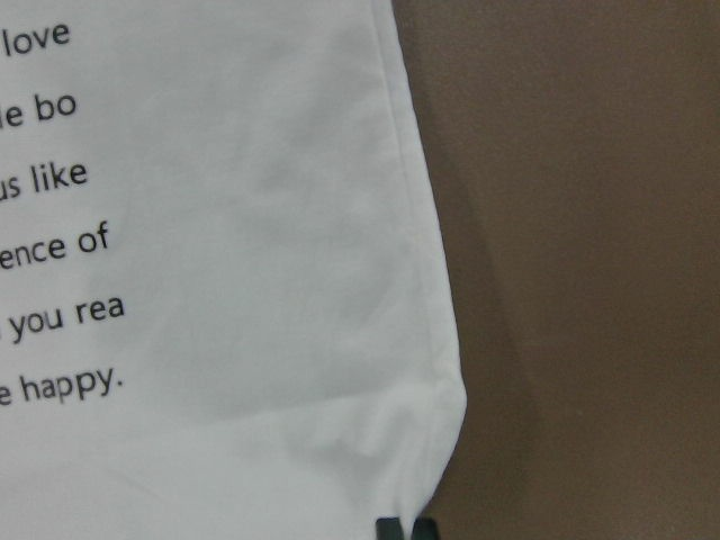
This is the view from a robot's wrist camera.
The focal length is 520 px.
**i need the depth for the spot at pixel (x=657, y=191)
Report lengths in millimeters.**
157

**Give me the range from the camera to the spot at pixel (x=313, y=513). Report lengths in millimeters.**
166

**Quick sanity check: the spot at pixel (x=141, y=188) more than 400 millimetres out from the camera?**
No

